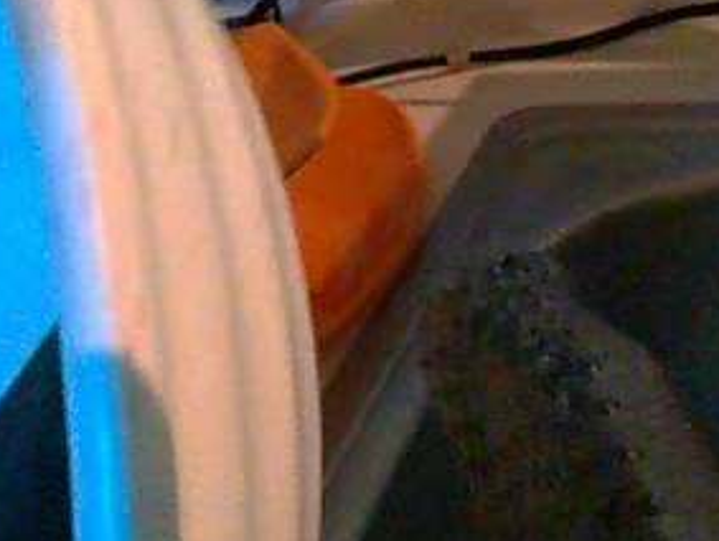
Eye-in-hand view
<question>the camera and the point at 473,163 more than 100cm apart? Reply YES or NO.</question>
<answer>NO</answer>
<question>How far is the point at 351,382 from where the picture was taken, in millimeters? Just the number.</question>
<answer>340</answer>
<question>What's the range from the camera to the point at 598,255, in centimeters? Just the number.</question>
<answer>38.6</answer>
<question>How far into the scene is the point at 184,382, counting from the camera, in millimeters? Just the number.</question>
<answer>60</answer>
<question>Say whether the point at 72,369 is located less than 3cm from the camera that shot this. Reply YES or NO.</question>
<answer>NO</answer>
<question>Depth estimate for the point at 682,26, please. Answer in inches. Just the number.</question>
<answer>17.9</answer>
